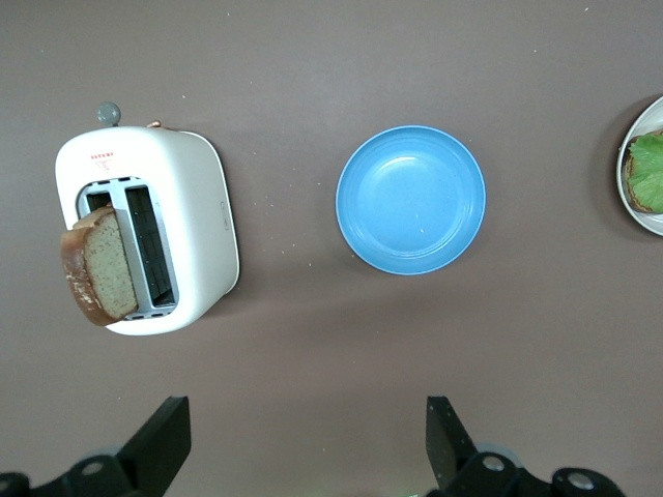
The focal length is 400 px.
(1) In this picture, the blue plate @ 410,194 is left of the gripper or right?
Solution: I'm going with right.
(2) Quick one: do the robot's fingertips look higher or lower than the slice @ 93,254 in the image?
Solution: In the image, the robot's fingertips appear lower than the slice @ 93,254.
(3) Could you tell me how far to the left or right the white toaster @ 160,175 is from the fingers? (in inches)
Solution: About 6.6 inches left, I think.
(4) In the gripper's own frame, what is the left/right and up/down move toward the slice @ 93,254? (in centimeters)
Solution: It's 21.4 centimeters left and 4.3 centimeters up in the gripper's frame.
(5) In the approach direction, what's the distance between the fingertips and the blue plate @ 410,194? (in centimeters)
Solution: About 39.6 centimeters along the axis.
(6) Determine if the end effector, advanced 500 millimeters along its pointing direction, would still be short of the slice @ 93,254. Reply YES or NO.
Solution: NO
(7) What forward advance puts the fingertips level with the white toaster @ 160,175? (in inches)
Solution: Roughly 9.8 inches ahead of the tips.
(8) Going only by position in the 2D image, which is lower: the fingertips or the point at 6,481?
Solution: The point at 6,481 is lower in the 2D image.
